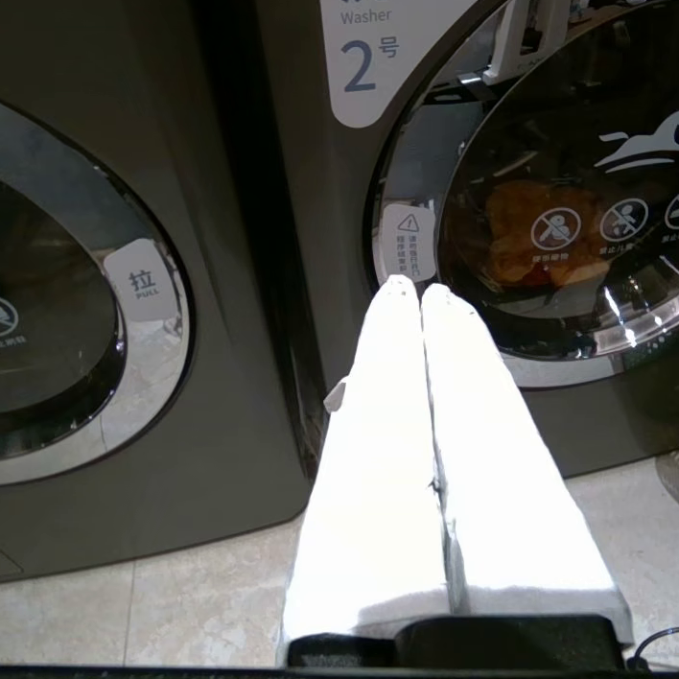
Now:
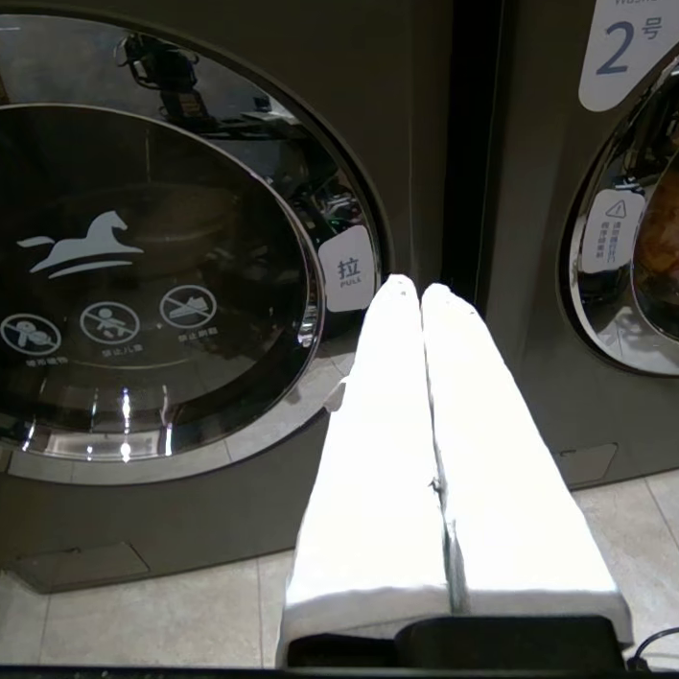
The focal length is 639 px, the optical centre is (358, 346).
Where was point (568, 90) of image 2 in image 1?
[322, 108]
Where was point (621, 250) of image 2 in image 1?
[424, 264]
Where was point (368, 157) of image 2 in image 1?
[130, 172]
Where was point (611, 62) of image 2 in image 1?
[357, 80]
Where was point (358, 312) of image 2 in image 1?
[163, 322]
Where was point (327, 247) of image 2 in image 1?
[112, 260]
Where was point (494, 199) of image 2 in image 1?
[289, 212]
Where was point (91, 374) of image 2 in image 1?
out of view
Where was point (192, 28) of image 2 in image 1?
out of view
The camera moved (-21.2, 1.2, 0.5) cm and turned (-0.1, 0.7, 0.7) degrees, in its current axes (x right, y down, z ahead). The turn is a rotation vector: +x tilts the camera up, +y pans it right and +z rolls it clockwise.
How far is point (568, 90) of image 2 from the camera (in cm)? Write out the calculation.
In image 1: (322, 108)
Lens distortion: small
Without the rotation = (322, 108) rotated by (0.1, -0.7, -0.7) degrees = (311, 107)
Disparity in x = 311 - 568 = -257 px
Pixels from centre = 311 - 358 = -47 px
Depth = (focal length * move right - pixels from centre * move ahead) / disparity = (639 * (-21.2) - (-47) * 0.5) / (-257) = (-13546.8 - (-23.5)) / (-257) = -13523.3 / (-257) = 52.6 cm
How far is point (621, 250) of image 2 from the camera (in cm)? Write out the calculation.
In image 1: (424, 264)
Lens distortion: small
Without the rotation = (424, 264) rotated by (0.1, -0.7, -0.7) degrees = (415, 262)
Disparity in x = 415 - 621 = -206 px
Pixels from centre = 415 - 358 = 57 px
Depth = (focal length * move right - pixels from centre * move ahead) / disparity = (639 * (-21.2) - 57 * 0.5) / (-206) = (-13546.8 - 28.5) / (-206) = -13575.3 / (-206) = 65.9 cm
